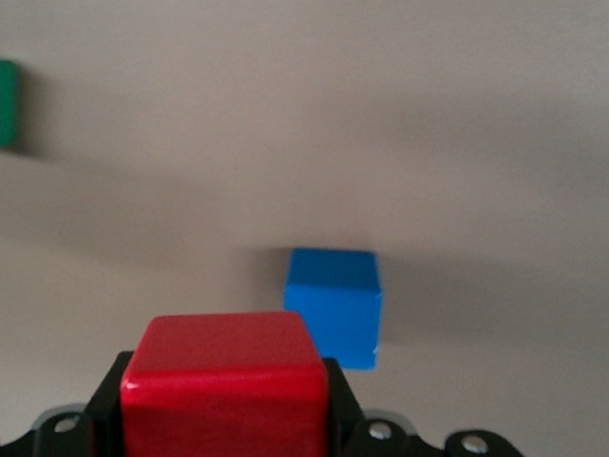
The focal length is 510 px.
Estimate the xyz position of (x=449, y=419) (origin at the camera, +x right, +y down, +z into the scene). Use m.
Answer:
(0.093, 0.123, 0.345)

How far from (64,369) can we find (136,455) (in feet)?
0.866

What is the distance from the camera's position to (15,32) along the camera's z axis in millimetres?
266

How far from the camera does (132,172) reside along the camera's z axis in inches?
11.54

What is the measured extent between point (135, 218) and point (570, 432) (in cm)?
30.4

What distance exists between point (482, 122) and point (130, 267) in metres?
0.223

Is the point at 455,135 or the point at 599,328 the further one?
the point at 599,328

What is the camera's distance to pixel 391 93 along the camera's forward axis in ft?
0.881

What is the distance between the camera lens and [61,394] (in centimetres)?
35.9

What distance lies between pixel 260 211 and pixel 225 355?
170mm

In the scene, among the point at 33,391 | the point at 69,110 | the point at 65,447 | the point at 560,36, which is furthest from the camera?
the point at 33,391

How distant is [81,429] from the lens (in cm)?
11.3

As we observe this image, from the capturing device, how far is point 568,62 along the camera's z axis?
25.9cm

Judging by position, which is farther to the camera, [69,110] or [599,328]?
[599,328]

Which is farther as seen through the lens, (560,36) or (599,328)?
(599,328)

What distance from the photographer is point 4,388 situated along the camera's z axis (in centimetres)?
36.1

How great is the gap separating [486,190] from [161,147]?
18.3 cm

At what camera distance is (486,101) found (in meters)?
0.268

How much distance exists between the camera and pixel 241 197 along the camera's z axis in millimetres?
295

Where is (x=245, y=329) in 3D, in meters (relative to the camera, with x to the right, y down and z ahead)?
(-0.018, 0.030, 0.153)

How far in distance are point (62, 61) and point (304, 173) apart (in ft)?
0.490

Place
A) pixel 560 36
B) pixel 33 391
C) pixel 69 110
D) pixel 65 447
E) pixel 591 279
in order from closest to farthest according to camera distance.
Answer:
1. pixel 65 447
2. pixel 560 36
3. pixel 69 110
4. pixel 591 279
5. pixel 33 391

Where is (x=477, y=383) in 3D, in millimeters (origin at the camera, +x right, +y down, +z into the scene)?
(108, 97, 333)
